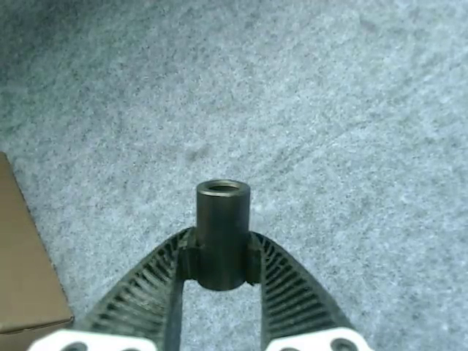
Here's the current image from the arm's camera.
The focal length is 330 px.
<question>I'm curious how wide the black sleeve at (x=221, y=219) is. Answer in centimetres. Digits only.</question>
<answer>1.9</answer>
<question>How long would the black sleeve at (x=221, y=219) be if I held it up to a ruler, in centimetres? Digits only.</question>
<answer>4.0</answer>
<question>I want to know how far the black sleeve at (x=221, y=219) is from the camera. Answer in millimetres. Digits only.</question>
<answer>111</answer>
